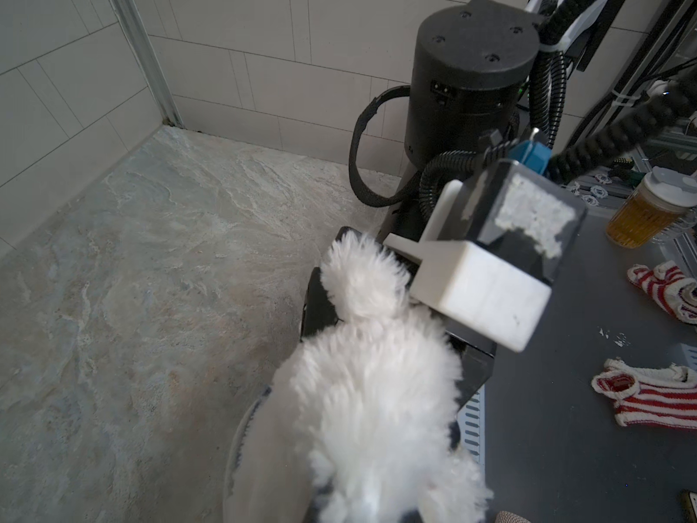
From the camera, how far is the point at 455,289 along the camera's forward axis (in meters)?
0.080

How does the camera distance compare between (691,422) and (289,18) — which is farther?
(289,18)

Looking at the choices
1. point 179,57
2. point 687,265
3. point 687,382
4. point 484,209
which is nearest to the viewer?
point 484,209

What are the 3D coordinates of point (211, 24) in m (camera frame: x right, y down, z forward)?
(-0.294, -0.477, 0.674)

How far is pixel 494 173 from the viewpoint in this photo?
0.082 m

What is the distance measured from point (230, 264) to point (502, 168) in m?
0.543

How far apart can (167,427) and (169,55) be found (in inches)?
30.69

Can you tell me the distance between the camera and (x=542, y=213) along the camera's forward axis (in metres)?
0.080

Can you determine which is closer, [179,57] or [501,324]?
[501,324]

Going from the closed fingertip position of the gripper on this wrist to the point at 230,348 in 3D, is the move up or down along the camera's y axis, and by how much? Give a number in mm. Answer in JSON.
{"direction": "down", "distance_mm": 72}

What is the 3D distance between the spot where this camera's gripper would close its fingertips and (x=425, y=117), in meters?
0.147

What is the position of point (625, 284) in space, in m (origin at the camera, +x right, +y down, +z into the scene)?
(0.547, 0.044, 0.549)

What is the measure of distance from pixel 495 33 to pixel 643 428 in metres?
0.553

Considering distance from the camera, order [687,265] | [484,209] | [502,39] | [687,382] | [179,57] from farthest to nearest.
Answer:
[179,57], [687,265], [687,382], [502,39], [484,209]

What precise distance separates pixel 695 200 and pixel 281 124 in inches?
34.85

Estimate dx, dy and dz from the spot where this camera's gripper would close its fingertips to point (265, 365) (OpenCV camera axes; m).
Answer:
(-0.130, 0.093, 0.354)

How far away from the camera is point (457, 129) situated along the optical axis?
0.149 m

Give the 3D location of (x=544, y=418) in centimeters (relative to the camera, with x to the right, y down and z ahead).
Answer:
(28.7, 21.5, 40.2)

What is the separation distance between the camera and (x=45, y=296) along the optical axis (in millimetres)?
506

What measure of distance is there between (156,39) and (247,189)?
40.2 centimetres

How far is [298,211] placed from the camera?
64.5 centimetres

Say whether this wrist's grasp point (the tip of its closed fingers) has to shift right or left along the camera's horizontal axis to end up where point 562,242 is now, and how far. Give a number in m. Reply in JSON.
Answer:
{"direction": "right", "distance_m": 0.058}

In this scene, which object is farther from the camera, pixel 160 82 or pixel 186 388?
pixel 160 82

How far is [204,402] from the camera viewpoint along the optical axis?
1.352 feet

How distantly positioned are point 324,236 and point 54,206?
1.811ft

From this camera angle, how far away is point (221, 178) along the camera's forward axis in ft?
2.288

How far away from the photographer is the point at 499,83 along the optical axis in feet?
0.429
